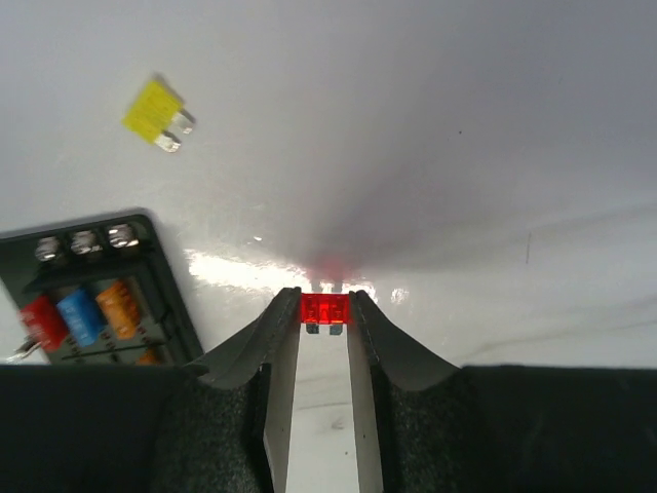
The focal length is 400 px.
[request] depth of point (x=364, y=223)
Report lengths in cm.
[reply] 15.6cm
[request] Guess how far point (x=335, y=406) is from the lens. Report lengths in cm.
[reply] 19.5cm
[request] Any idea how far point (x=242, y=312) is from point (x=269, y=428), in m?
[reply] 0.114m
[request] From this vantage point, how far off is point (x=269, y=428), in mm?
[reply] 64mm
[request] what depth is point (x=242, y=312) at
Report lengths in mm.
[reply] 174mm
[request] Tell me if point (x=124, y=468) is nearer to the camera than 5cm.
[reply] yep
